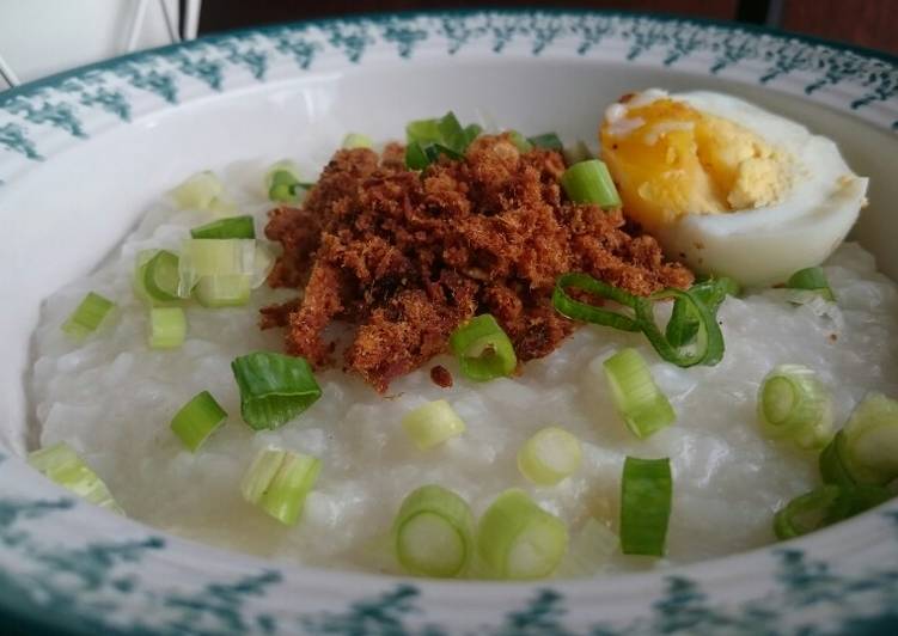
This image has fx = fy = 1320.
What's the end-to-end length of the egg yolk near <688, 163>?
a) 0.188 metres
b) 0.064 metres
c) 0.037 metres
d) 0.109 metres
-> c) 0.037 metres
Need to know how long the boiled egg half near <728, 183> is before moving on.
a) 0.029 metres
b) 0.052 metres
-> b) 0.052 metres
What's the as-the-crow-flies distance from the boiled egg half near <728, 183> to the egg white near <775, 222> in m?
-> 0.012 metres
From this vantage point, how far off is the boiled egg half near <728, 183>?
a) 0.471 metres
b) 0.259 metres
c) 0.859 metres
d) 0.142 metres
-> b) 0.259 metres
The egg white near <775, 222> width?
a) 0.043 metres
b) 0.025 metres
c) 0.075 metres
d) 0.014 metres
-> a) 0.043 metres
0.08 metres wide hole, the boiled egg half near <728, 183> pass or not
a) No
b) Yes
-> b) Yes
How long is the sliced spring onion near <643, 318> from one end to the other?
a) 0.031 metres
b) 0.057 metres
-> a) 0.031 metres
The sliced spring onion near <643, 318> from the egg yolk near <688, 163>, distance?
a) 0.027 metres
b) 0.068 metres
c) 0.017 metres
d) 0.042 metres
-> d) 0.042 metres
